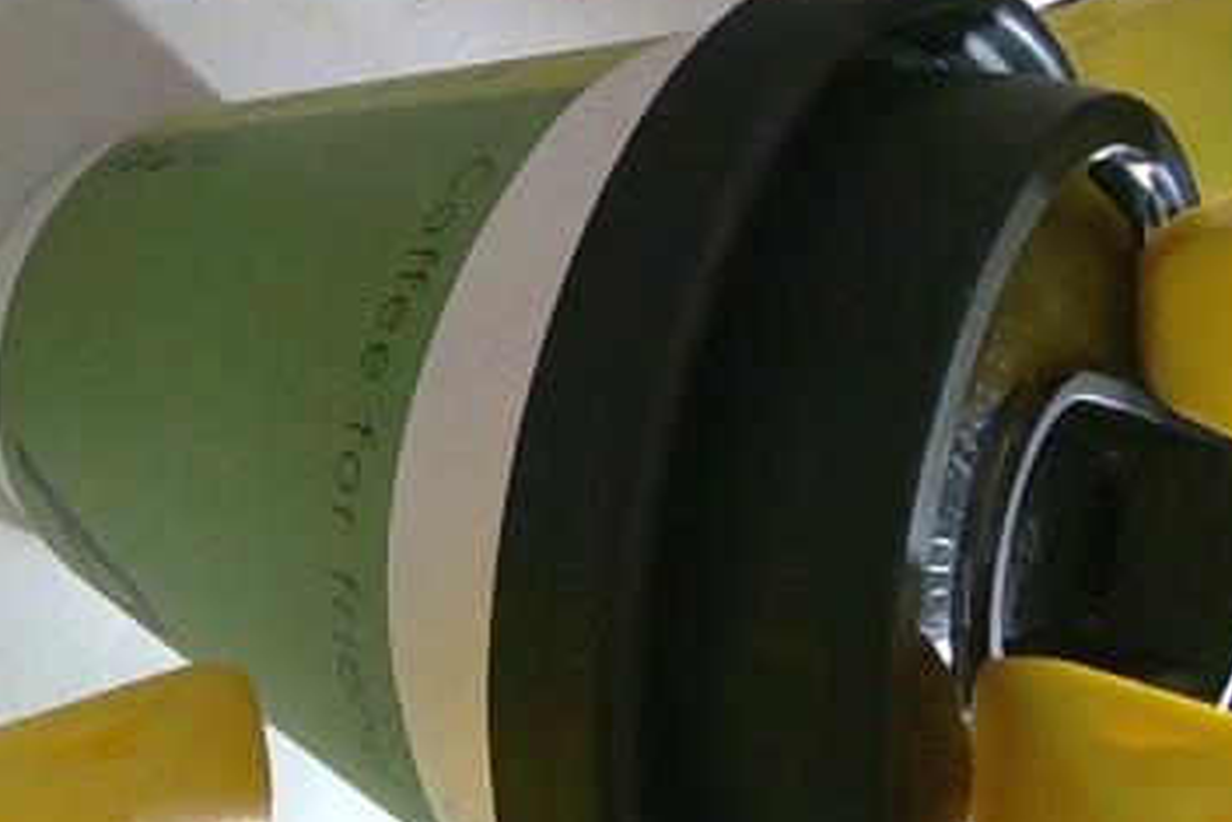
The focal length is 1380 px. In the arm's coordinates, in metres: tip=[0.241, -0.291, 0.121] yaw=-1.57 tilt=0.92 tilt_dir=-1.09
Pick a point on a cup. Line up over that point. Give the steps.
Cup: pixel (309, 442)
Where the gripper would land: (609, 737)
Error right in the image ≈ -0.004 m
Error up in the image ≈ 0.018 m
Image right, in the arm's axes = (cos(yaw), sin(yaw)) = (cos(-1.57), sin(-1.57)) = (0.001, -1.000)
Image up, in the arm's axes = (-sin(yaw), cos(yaw)) = (1.000, 0.001)
Move = error right × image right + error up × image up = -0.004 × (0.001, -1.000) + 0.018 × (1.000, 0.001) = (0.018, 0.004) m
New position = tip + move = (0.241, -0.291) + (0.018, 0.004) = (0.259, -0.287) m
Length of the move = √(0.018² + 0.004²) = 0.018 m
Lined up to begin with (within 0.02 m)? 0.018 < 0.02, so yes
